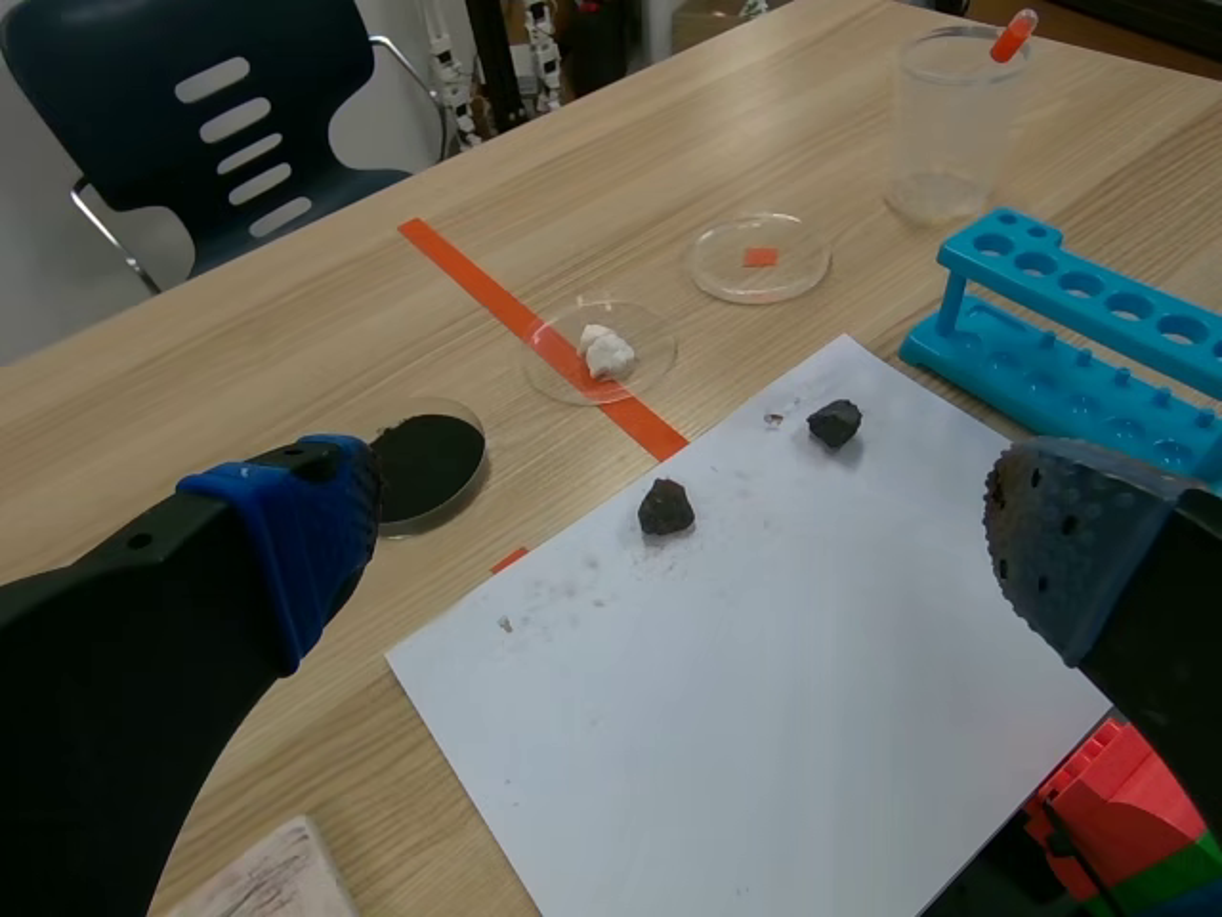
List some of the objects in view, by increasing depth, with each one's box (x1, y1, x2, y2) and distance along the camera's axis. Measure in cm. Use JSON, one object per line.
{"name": "red plastic block", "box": [1025, 720, 1205, 902], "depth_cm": 23.6}
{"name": "white paper sheet", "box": [390, 338, 1107, 917], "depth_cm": 30.9}
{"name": "black rock", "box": [638, 480, 695, 535], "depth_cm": 35.1}
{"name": "black rock", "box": [808, 399, 861, 449], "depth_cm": 37.1}
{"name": "blue test tube rack", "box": [899, 208, 1222, 487], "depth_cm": 37.3}
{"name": "clear petri dish", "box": [370, 397, 489, 539], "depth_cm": 40.4}
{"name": "white rock", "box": [584, 332, 636, 380], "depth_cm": 42.8}
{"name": "clear plastic cup", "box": [886, 25, 1031, 224], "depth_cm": 44.2}
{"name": "clear petri dish", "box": [521, 292, 678, 405], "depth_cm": 45.0}
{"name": "clear petri dish", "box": [687, 214, 831, 304], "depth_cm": 49.0}
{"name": "dark blue chair", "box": [0, 0, 447, 292], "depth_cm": 103.8}

